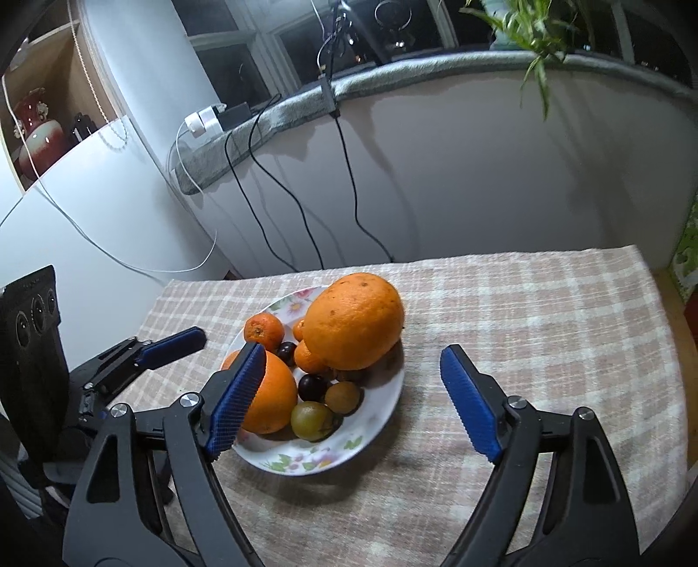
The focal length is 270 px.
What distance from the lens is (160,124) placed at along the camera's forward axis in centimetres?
45.6

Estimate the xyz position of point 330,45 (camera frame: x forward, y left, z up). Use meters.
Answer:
(0.302, 0.032, 0.357)

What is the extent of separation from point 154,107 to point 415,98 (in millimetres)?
610

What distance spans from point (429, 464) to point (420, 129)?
0.392m

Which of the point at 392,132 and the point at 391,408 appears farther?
the point at 392,132

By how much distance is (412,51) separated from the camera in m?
0.774

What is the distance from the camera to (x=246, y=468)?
18.3cm

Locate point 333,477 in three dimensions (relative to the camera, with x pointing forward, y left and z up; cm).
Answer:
(16.2, 1.3, -15.4)

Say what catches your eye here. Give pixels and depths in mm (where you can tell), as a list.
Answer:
- floral plate (371, 432): 154 mm
- white cabinet (87, 227)
- dark plum (312, 386): 201 mm
- checked tablecloth (545, 349): 170 mm

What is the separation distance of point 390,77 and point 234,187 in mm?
369

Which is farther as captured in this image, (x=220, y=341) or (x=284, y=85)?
(x=284, y=85)

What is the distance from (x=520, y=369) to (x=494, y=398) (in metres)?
0.132

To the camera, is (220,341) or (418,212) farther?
(418,212)

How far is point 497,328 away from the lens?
0.665ft

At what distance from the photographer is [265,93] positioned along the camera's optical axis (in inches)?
36.51

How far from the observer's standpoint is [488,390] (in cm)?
7.8

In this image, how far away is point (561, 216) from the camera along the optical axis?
1.167 ft

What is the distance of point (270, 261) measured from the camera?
25.28 inches
